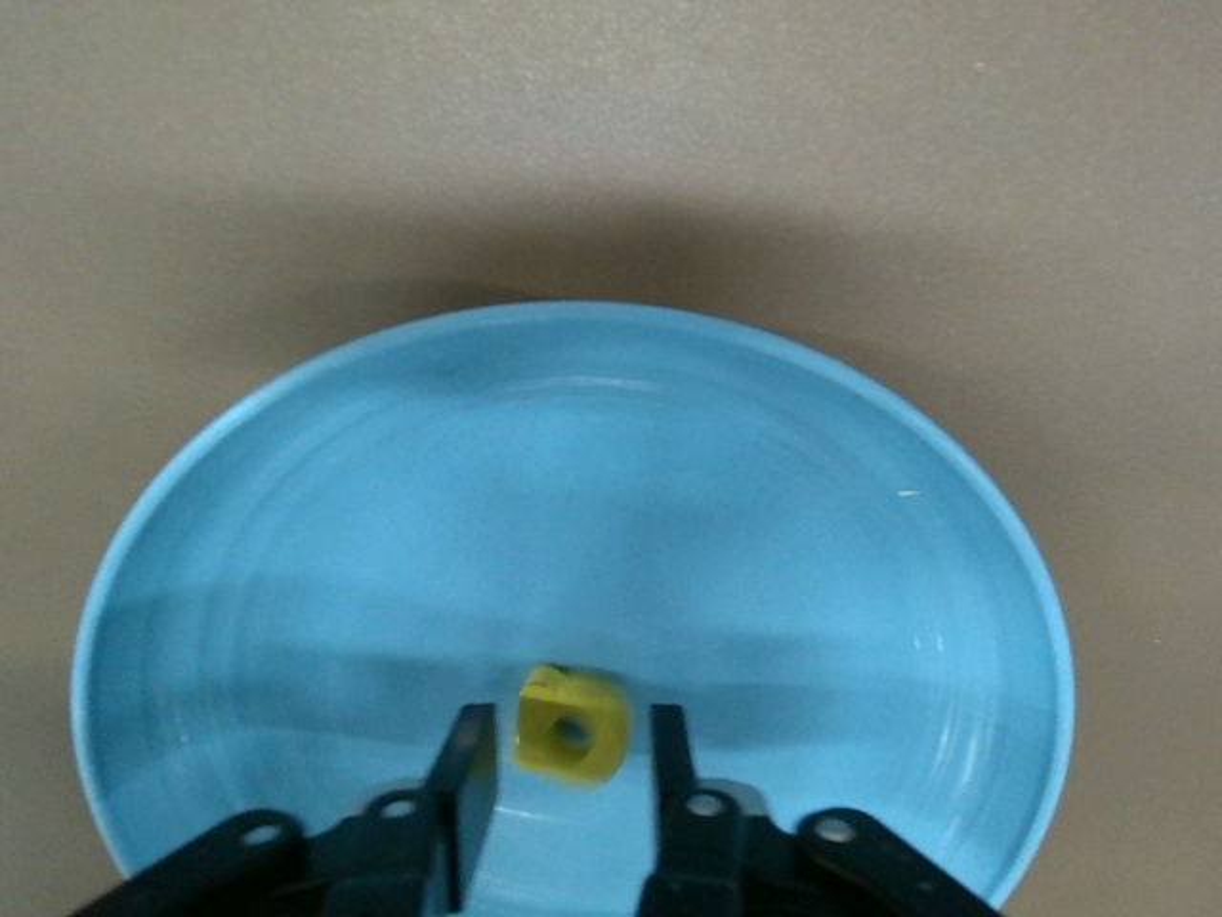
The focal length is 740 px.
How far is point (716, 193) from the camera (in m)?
0.133
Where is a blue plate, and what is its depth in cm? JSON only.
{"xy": [382, 497], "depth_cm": 14.3}
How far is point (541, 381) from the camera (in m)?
0.131
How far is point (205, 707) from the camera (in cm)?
15.2
